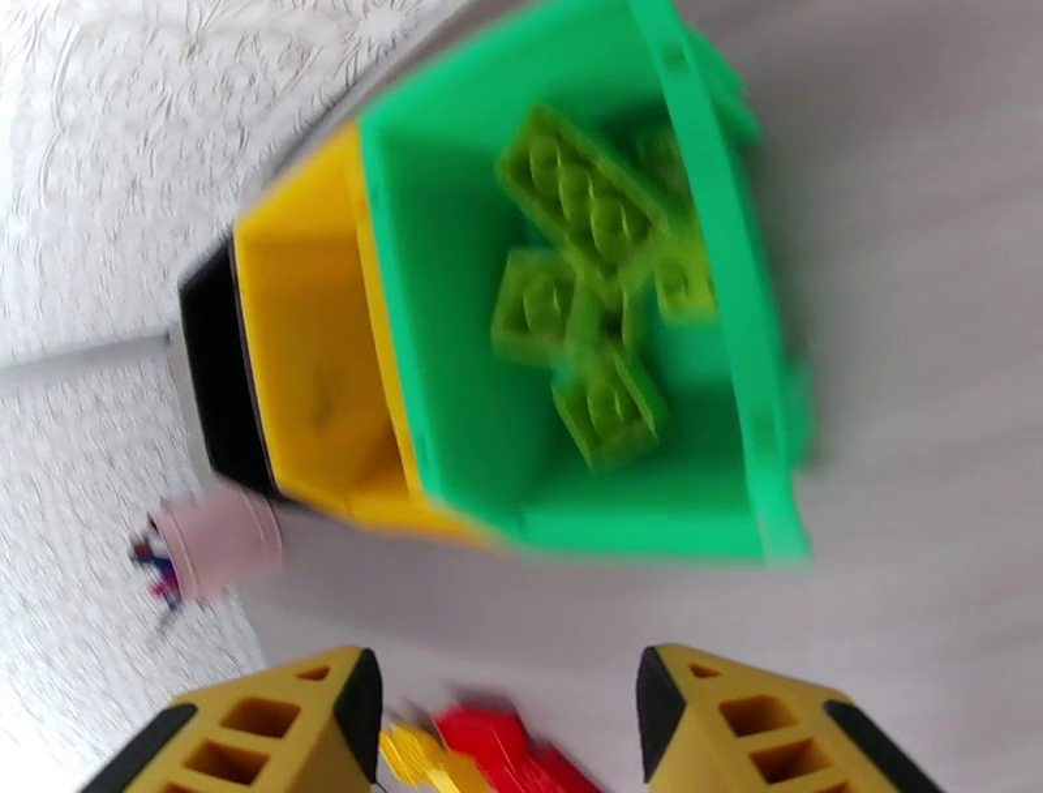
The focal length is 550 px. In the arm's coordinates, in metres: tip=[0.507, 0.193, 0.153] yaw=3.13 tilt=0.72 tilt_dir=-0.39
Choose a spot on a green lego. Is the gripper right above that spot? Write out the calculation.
Green lego: pixel (610, 408)
Where the gripper would land: (721, 499)
Gap right in the picture ≈ -0.048 m
Gap up in the picture ≈ 0.020 m
Picture right, in the arm's axes = (cos(yaw), sin(yaw)) = (cos(3.13), sin(3.13)) = (-1.000, 0.012)
Picture up, in the arm's axes = (-sin(yaw), cos(yaw)) = (-0.012, -1.000)
Move = gap right × picture right + gap up × picture up = -0.048 × (-1.000, 0.012) + 0.020 × (-0.012, -1.000) = (0.048, -0.021) m
Target = tip + move = (0.507, 0.193) + (0.048, -0.021) = (0.555, 0.172) m
Length of the move = √(0.048² + (-0.021)²) = 0.052 m
Lined up (within 0.02 m)? 0.052 ≥ 0.02, so no
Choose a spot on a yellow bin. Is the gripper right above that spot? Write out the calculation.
Yellow bin: pixel (342, 458)
Where the gripper would land: (721, 499)
Gap right in the picture ≈ -0.201 m
Gap up in the picture ≈ -0.026 m, after correcting for the viewing angle (in raw pixels, the point is above the landing spot)
Picture right, in the arm's axes = (cos(yaw), sin(yaw)) = (cos(3.13), sin(3.13)) = (-1.000, 0.012)
Picture up, in the arm's axes = (-sin(yaw), cos(yaw)) = (-0.012, -1.000)
Move = gap right × picture right + gap up × picture up = -0.201 × (-1.000, 0.012) + (-0.026) × (-0.012, -1.000) = (0.201, 0.024) m
Target = tip + move = (0.507, 0.193) + (0.201, 0.024) = (0.708, 0.217) m
Length of the move = √(0.201² + 0.024²) = 0.202 m
Lined up (within 0.02 m)? 0.202 ≥ 0.02, so no
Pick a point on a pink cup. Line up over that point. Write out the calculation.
Pink cup: pixel (222, 538)
Where the gripper would land: (721, 499)
Gap right in the picture ≈ -0.400 m
Gap up in the picture ≈ -0.144 m
Picture right, in the arm's axes = (cos(yaw), sin(yaw)) = (cos(3.13), sin(3.13)) = (-1.000, 0.012)
Picture up, in the arm's axes = (-sin(yaw), cos(yaw)) = (-0.012, -1.000)
Move = gap right × picture right + gap up × picture up = -0.400 × (-1.000, 0.012) + (-0.144) × (-0.012, -1.000) = (0.402, 0.139) m
Target = tip + move = (0.507, 0.193) + (0.402, 0.139) = (0.909, 0.332) m
Length of the move = √(0.402² + 0.139²) = 0.425 m
Lined up before the move (within 0.02 m)? 0.425 ≥ 0.02, so no
